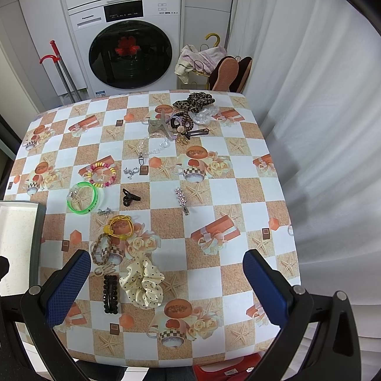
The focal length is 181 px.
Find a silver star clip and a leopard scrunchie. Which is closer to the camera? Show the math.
Silver star clip: pixel (181, 200), depth ≈ 38.0 cm
Leopard scrunchie: pixel (193, 100), depth ≈ 45.1 cm
Compare the depths: 38.0 < 45.1
Closer to the camera: silver star clip
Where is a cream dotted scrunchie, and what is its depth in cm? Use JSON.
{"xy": [143, 282], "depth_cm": 28.6}
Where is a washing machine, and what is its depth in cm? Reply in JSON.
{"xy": [130, 50], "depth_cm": 74.1}
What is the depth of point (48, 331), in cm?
4.2
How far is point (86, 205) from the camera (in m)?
0.379
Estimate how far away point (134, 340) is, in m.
0.273
